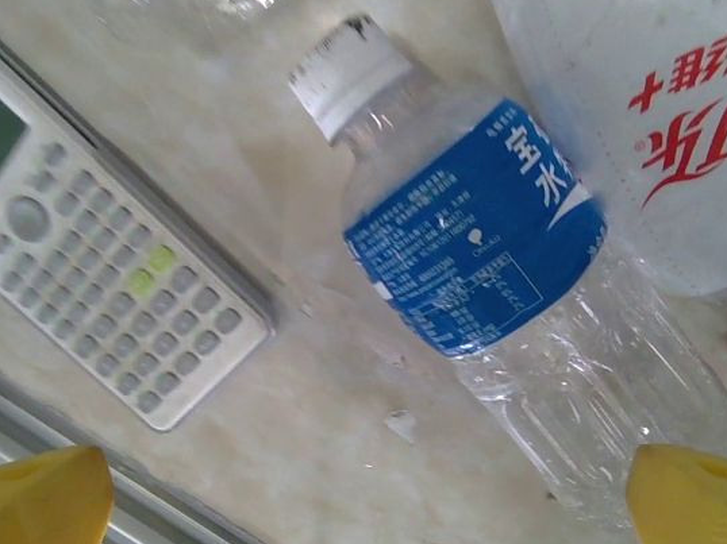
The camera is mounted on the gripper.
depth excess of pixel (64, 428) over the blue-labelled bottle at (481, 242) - 13.0 centimetres
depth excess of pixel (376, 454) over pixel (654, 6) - 10.8 centimetres
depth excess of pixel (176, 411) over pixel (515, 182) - 9.6 centimetres
